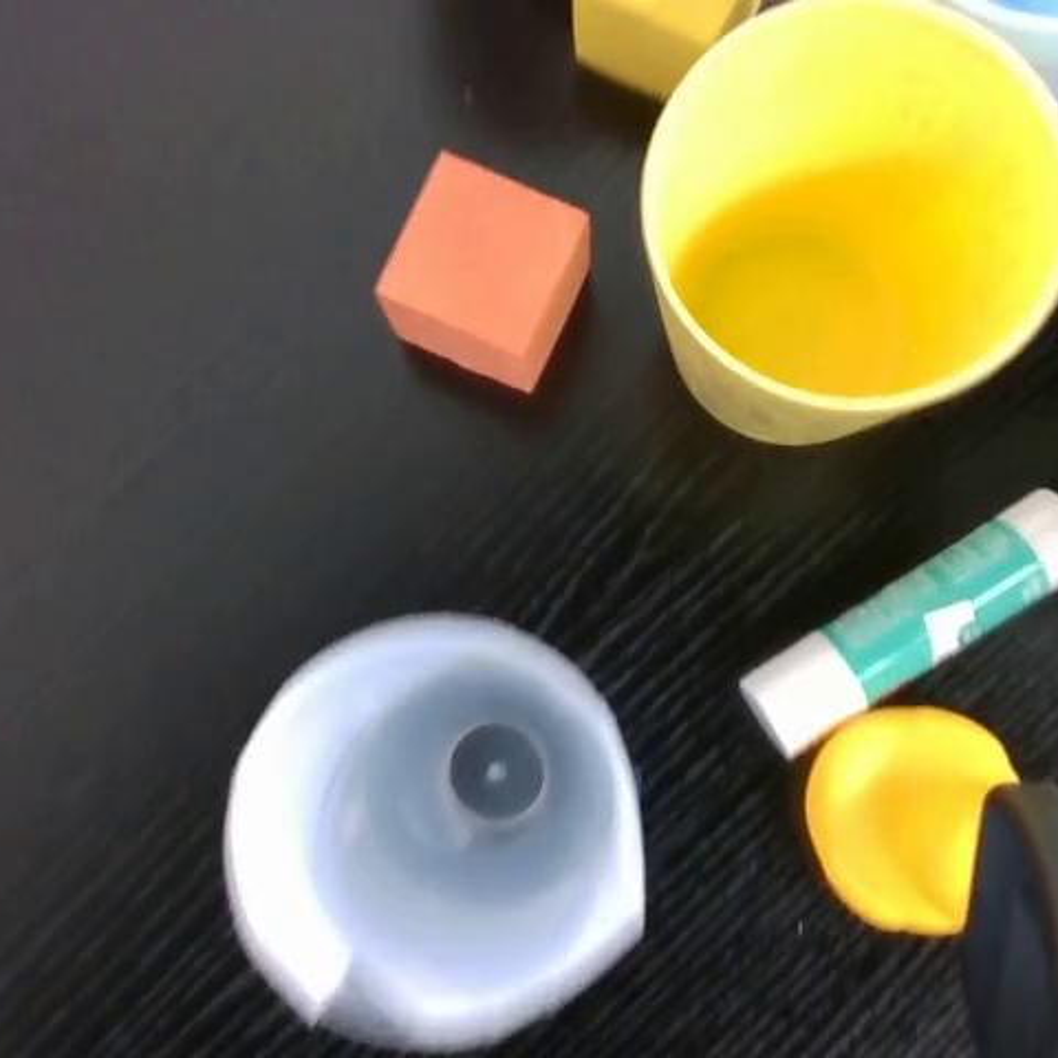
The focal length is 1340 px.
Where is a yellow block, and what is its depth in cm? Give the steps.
Location: (904, 776)
Endpoints: (862, 917), (938, 710)
Span in pixels = sqrt((938 - 862)^2 + (917 - 710)^2) = 221 px
Real span ≈ 4.7 cm
Depth = focal length * real span / span in pixels = 1340 * 4.7 / 221 = 28.5 cm
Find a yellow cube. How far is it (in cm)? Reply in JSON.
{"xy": [635, 42], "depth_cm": 31.0}
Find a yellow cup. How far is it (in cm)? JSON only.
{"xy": [865, 181], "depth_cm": 29.1}
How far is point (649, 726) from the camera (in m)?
0.31
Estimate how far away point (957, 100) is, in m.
0.25
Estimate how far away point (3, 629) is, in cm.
31.8
